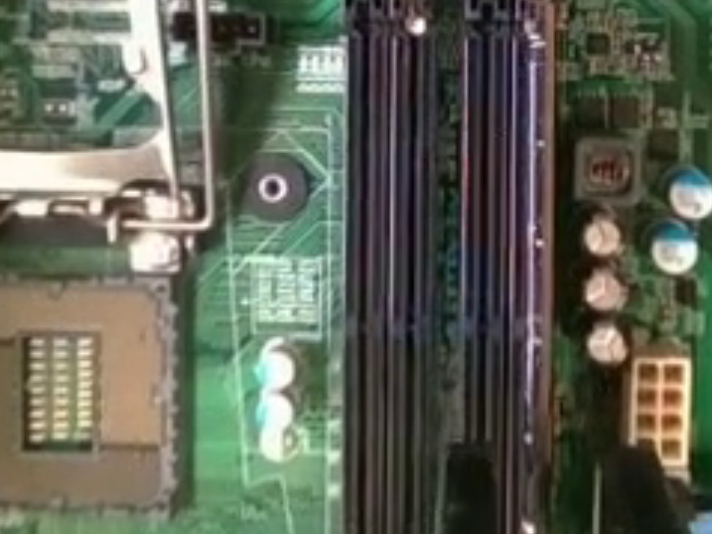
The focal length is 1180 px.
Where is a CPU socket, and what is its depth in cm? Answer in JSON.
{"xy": [61, 389], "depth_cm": 20.7}
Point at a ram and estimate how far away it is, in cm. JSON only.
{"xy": [534, 255], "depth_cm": 19.5}
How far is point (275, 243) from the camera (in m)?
0.208
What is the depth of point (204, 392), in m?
0.208
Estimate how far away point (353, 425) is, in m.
0.202
